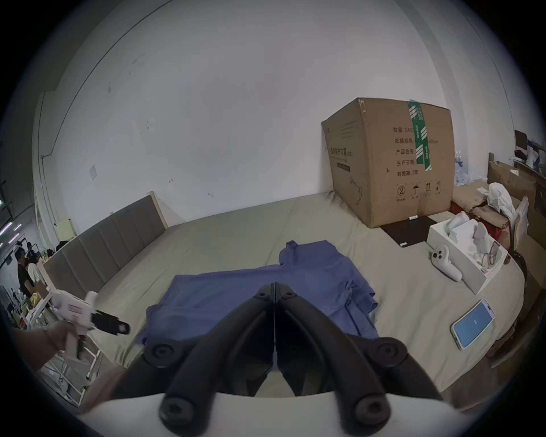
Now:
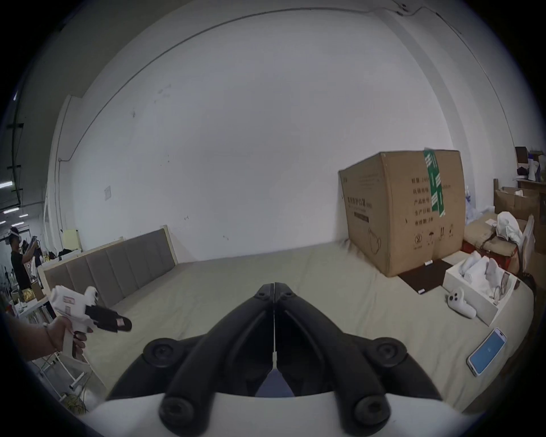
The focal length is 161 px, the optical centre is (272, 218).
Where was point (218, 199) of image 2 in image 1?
[200, 157]
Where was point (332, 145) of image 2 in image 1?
[315, 97]
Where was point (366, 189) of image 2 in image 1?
[347, 138]
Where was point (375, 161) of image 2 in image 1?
[353, 107]
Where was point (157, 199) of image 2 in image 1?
[141, 167]
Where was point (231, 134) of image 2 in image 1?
[209, 92]
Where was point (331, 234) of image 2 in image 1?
[315, 186]
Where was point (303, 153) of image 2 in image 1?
[284, 104]
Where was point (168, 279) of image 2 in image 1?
[158, 243]
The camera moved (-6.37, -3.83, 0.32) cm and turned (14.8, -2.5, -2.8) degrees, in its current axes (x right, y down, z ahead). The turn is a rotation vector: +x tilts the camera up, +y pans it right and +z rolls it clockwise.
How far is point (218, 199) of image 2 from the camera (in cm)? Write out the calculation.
Same point in image 1: (200, 157)
Lens distortion: too large to triangulate
Estimated depth ~ 118.9 cm
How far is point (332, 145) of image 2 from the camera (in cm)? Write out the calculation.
Same point in image 1: (315, 97)
Lens distortion: too large to triangulate
Estimated depth ~ 102.0 cm
